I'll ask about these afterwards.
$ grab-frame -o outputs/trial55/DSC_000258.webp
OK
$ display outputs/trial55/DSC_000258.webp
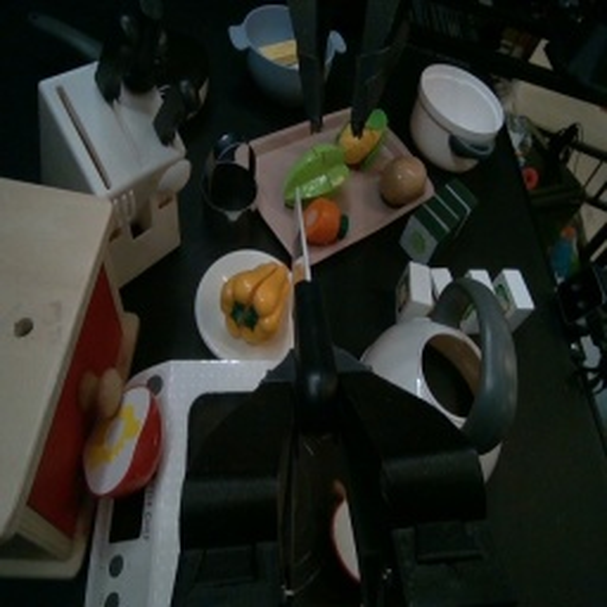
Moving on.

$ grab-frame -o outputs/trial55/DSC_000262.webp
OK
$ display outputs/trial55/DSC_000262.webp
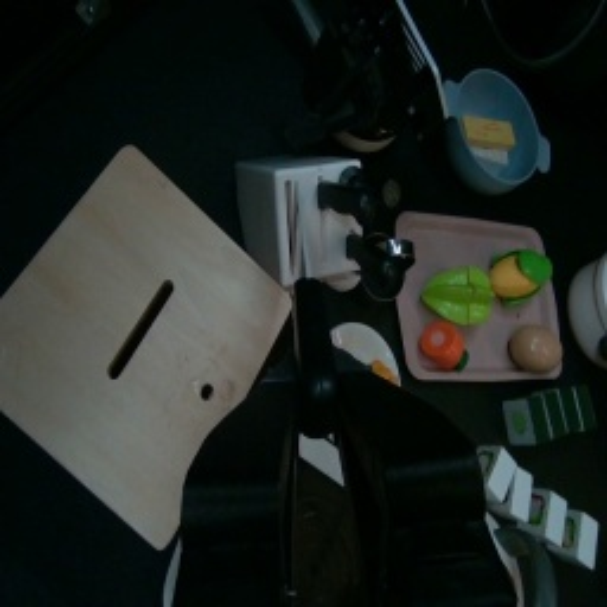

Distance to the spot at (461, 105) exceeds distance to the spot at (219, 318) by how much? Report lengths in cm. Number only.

18.9

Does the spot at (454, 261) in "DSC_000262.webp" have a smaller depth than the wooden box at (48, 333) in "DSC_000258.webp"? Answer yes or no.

no

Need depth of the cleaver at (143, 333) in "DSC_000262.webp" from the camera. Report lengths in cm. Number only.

24.6

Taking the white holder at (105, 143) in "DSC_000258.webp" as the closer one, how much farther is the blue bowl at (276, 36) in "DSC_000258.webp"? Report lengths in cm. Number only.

25.8

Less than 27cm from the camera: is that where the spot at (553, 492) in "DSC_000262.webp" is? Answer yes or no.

no

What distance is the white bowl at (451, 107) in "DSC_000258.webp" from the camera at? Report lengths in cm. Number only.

46.3

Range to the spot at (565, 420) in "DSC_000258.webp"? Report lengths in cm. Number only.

35.2

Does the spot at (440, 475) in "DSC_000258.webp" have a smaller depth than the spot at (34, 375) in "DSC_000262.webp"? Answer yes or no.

yes

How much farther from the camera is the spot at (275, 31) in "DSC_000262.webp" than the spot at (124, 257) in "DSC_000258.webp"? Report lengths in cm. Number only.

14.3

